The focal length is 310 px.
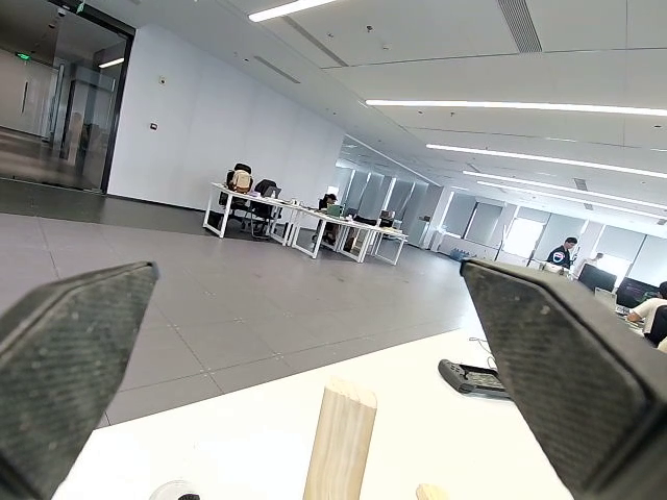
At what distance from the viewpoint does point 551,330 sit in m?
0.061

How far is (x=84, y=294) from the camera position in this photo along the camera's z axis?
2.61 inches

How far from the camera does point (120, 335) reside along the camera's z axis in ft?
0.256

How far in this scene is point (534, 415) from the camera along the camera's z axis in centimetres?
6.7

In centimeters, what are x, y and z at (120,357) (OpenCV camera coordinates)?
(-5.1, 2.4, 7.8)

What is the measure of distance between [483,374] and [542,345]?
0.853 m

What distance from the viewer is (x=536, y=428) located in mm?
67

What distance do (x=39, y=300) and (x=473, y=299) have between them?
0.325 feet

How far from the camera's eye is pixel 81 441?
6.6 centimetres

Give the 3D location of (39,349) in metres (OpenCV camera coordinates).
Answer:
(-0.051, 0.016, 0.056)

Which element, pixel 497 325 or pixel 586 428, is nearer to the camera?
pixel 586 428

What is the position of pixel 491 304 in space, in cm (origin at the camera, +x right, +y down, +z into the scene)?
(4.1, 1.1, 7.9)

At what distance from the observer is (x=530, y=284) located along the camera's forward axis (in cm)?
6.6

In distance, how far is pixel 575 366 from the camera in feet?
0.185

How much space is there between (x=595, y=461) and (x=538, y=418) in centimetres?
1.4

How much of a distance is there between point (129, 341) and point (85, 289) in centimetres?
2.1

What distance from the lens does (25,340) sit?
0.053 meters

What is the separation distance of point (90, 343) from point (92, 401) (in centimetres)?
1.3

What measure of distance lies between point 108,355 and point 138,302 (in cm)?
1.6
